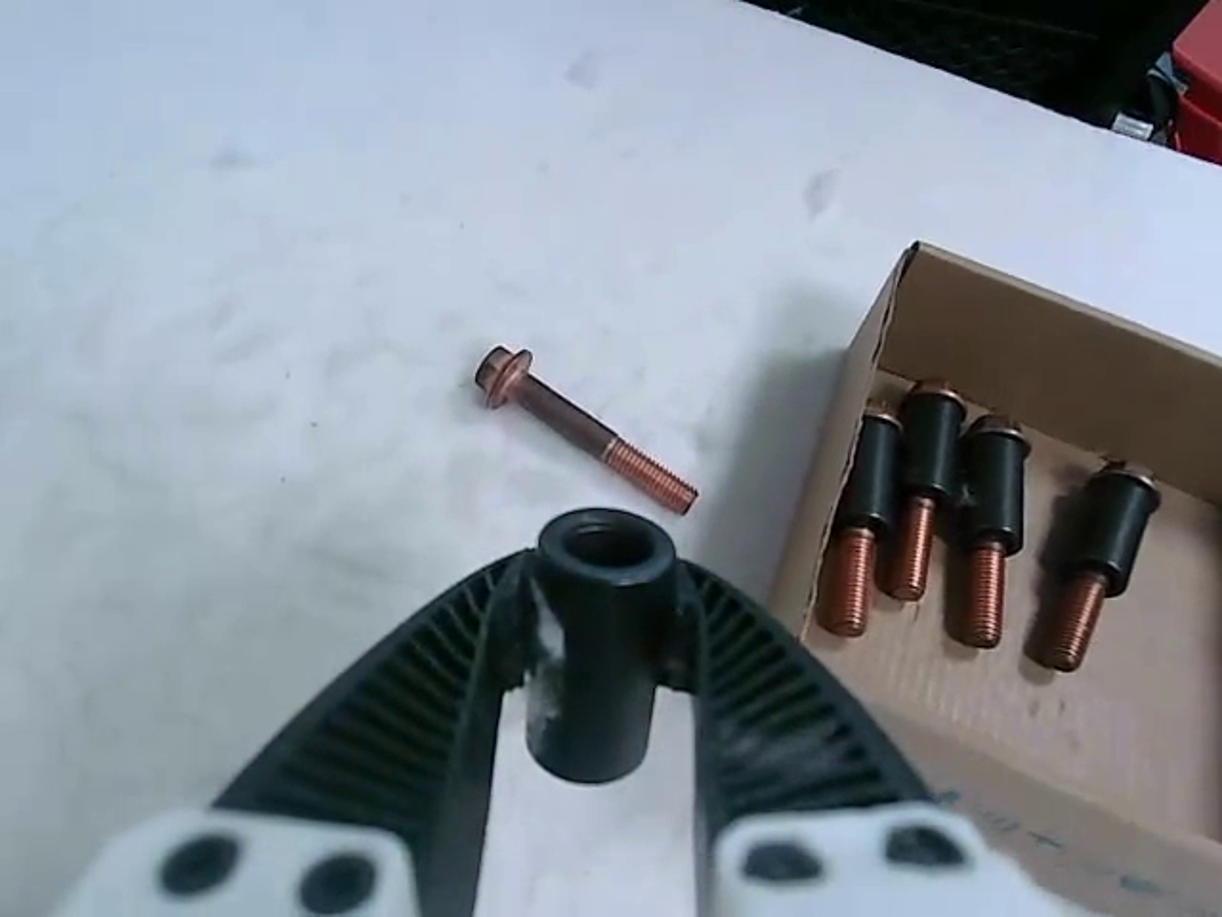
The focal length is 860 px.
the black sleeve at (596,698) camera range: 5 inches
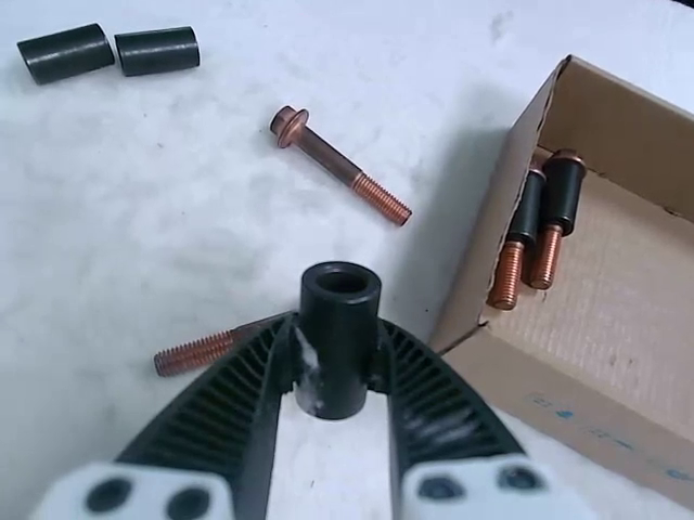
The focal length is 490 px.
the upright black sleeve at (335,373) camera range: 5 inches
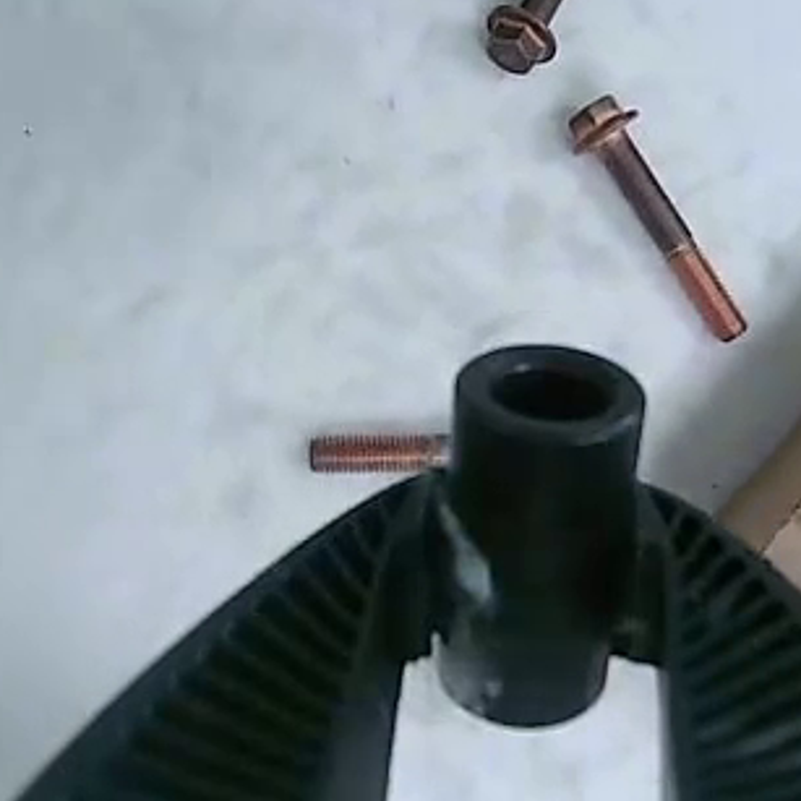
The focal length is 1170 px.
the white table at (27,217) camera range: 11 inches
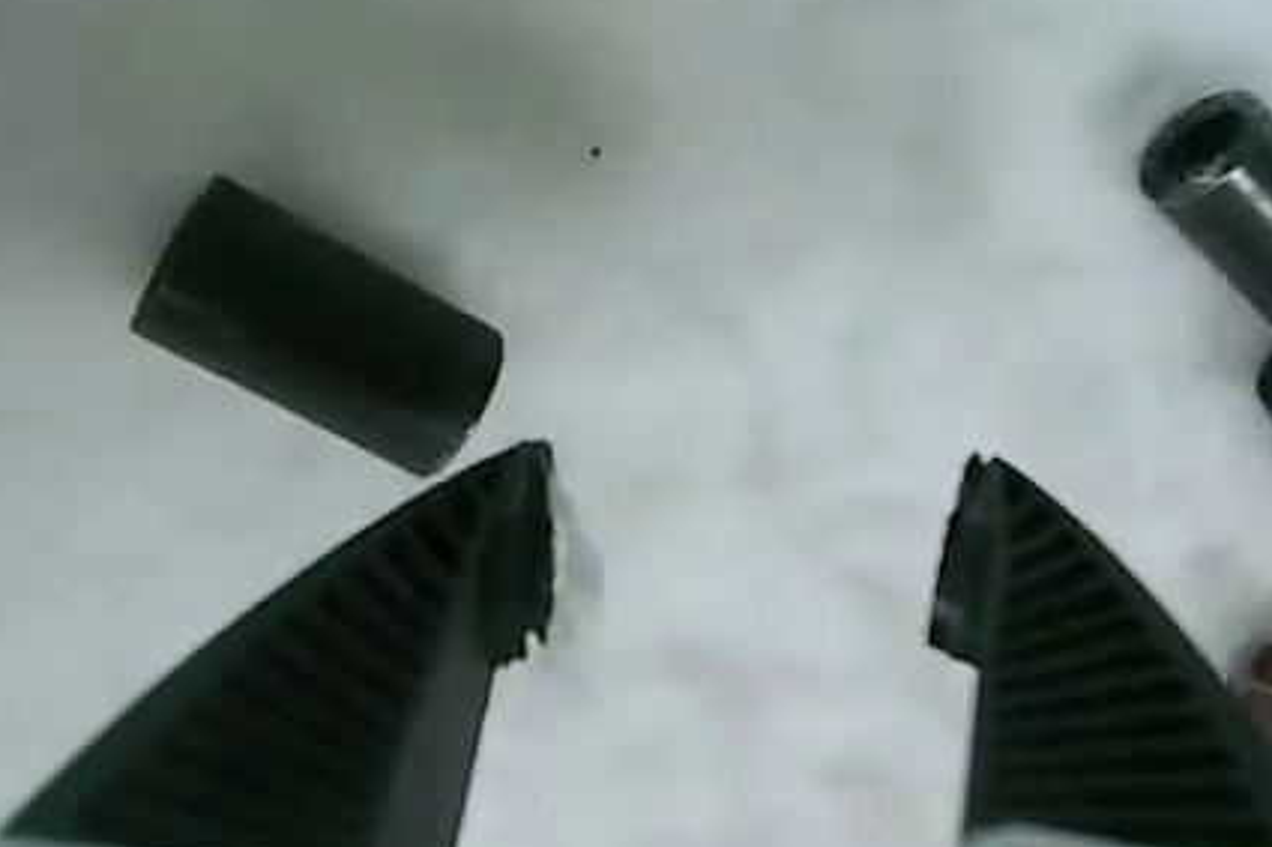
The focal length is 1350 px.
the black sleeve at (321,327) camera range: 5 inches
